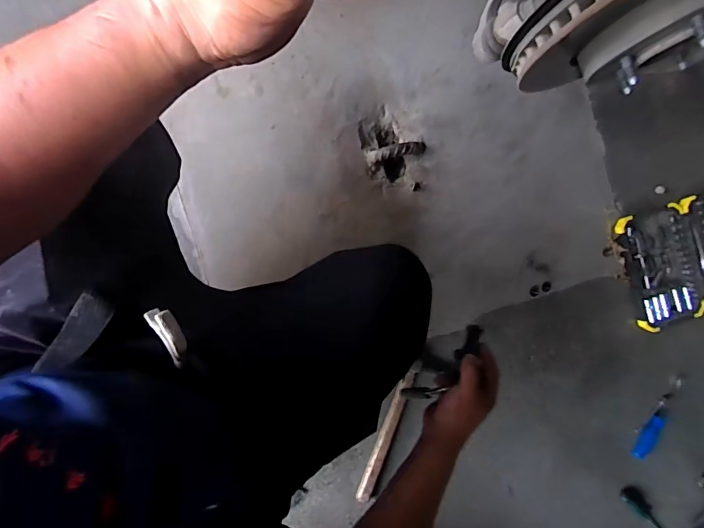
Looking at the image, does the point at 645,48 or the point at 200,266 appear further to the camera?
the point at 200,266

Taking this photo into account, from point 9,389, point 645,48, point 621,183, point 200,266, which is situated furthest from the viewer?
point 621,183

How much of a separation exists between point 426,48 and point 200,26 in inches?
29.42

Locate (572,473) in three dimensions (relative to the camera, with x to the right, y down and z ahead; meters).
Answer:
(0.498, 0.474, 0.929)

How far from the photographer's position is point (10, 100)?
22.0cm

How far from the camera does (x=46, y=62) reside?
0.219 meters

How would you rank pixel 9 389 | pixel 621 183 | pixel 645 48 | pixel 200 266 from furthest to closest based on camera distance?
1. pixel 621 183
2. pixel 200 266
3. pixel 645 48
4. pixel 9 389

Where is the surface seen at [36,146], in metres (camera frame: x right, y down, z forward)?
(-0.163, -0.061, 0.231)

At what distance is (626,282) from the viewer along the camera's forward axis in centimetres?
89.8

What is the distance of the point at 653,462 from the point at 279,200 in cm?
101.6

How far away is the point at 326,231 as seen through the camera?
33.48 inches

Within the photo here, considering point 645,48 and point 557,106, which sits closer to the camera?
point 645,48

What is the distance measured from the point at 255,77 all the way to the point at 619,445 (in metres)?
1.110

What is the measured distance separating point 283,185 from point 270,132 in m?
0.102

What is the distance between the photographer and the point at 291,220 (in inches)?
33.11

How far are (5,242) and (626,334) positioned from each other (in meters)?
1.037

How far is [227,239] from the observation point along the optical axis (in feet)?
2.704

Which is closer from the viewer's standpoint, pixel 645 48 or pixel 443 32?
pixel 645 48

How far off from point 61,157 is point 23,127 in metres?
0.024

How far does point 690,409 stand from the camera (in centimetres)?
92.3

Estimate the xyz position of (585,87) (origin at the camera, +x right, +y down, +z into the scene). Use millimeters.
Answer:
(509, -383, 913)

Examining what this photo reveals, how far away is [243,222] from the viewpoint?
0.828 metres

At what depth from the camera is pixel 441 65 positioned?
33.66 inches
